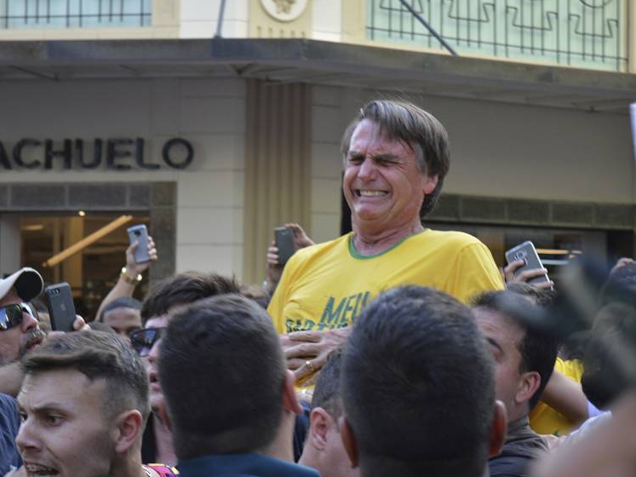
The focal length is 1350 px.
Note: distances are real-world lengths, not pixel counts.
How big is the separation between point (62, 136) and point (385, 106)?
10.1 m

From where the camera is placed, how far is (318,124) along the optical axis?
47.0ft

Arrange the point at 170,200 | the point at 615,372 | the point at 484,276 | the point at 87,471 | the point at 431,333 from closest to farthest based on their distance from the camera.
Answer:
the point at 615,372 → the point at 431,333 → the point at 87,471 → the point at 484,276 → the point at 170,200

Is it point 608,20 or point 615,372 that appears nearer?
point 615,372

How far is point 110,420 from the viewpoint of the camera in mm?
3576

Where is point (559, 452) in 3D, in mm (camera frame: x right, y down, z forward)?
(199, 176, 1116)

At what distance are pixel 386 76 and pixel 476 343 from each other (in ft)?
37.5

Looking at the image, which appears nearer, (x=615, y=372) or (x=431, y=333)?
(x=615, y=372)

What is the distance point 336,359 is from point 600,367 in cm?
215

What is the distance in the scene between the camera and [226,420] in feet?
8.92

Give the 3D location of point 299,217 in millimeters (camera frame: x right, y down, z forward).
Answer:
(-196, -218, 14108)

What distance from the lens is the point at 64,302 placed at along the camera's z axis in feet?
21.7

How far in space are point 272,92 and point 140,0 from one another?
1.65 meters

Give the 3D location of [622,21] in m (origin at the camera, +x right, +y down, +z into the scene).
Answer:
(3.53, -2.51, 15.69)

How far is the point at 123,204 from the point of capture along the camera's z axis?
1411cm

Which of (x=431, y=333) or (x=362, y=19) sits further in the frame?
(x=362, y=19)

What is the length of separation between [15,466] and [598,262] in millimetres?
3872

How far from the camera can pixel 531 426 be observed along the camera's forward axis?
497cm

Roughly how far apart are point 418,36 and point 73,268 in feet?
14.9

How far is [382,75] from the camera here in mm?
13587

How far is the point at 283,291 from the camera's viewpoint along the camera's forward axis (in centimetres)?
482

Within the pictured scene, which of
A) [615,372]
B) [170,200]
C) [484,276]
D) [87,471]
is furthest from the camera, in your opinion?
[170,200]

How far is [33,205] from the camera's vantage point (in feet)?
46.9
